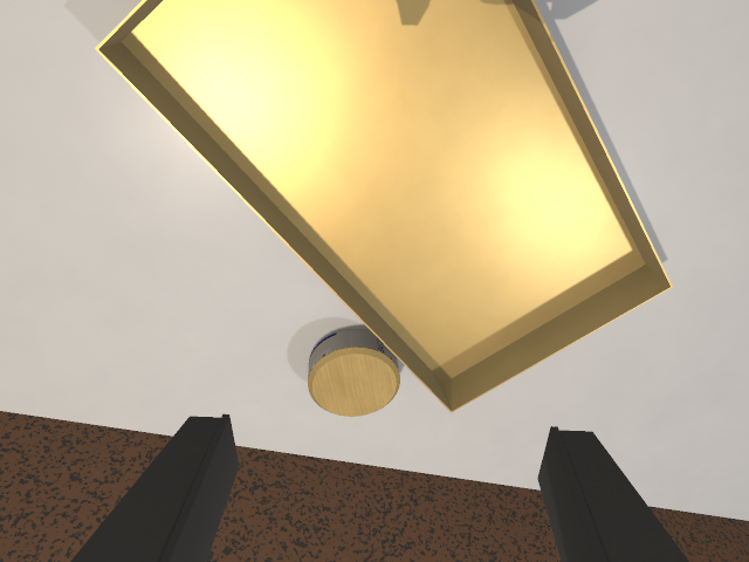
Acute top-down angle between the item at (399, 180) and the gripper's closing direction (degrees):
53
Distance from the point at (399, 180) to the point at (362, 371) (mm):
171
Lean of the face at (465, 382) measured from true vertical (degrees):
0
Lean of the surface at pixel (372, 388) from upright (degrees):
90
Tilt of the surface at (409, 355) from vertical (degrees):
2
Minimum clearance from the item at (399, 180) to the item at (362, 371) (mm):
9
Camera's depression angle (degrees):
58
